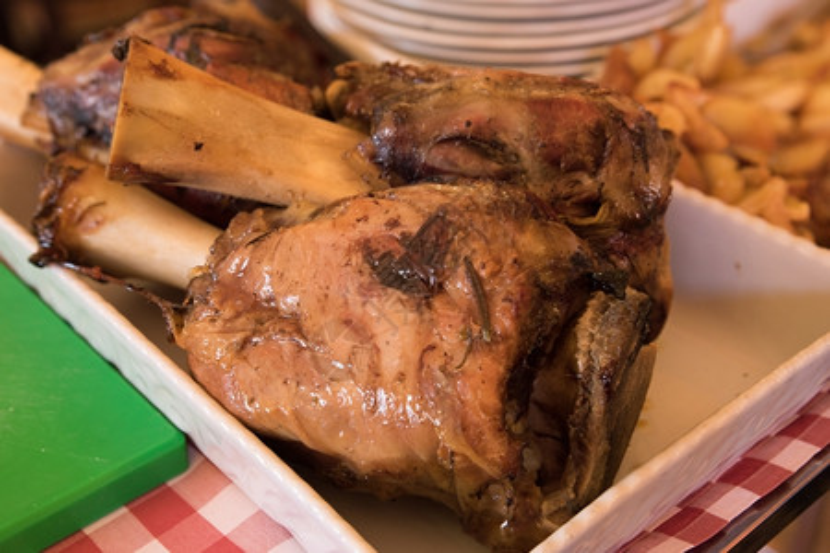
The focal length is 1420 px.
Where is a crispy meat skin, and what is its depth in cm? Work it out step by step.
Pixel: (526, 152)
Opposite edges: (338, 70), (663, 207)
Apparent span = sqrt((663 - 338)^2 + (207 - 70)^2) = 353 px
Real span ≈ 11.5 cm
Depth = focal length * real span / apparent span = 1420 * 11.5 / 353 = 46.3 cm
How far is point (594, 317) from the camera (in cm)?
42.7
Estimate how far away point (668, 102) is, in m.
0.60
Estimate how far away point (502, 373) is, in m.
0.41
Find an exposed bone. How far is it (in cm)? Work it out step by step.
Pixel: (227, 139)
Opposite edges: (118, 107), (377, 183)
Apparent span = sqrt((377 - 118)^2 + (183 - 107)^2) = 270 px
Real span ≈ 9.0 cm
Depth = focal length * real span / apparent span = 1420 * 9.0 / 270 = 47.3 cm
